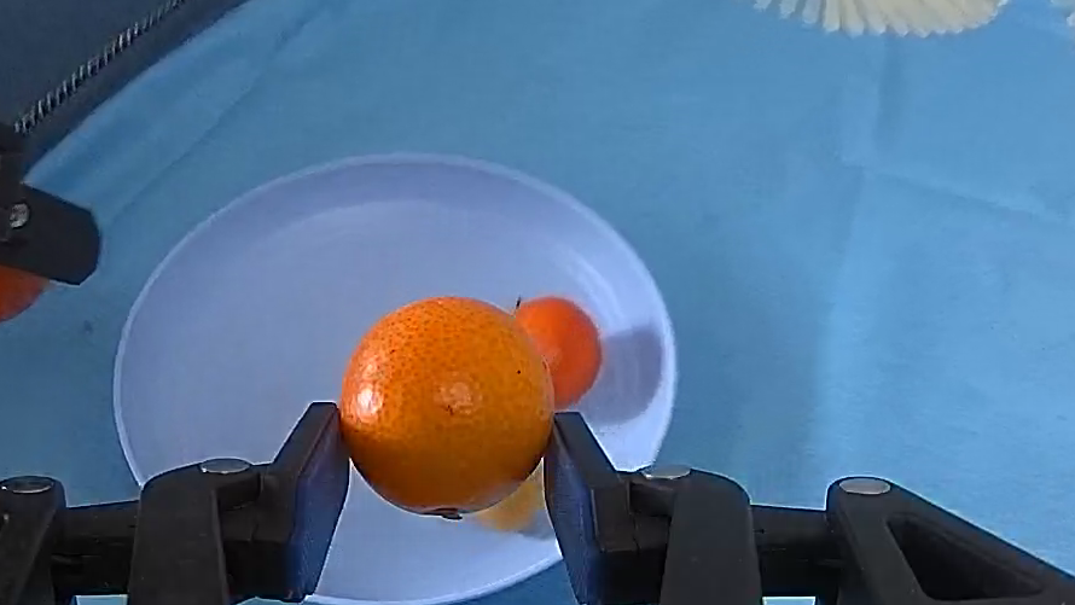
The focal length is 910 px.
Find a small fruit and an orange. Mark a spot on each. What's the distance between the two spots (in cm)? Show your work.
Small fruit: pixel (562, 326), depth: about 30.3 cm
Orange: pixel (447, 391), depth: about 12.5 cm
Difference in the image plane: about 4.0 cm
Depth difference = 30.3 - 12.5 = 17.8 cm
Distance = sqrt(difference in the image plane^2 + depth difference^2) = sqrt(4.0^2 + 17.8^2) = 18.2 cm
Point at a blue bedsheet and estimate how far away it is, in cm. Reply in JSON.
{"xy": [924, 261], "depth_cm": 35.1}
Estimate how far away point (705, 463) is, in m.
0.29
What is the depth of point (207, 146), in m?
0.42
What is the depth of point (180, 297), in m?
0.33
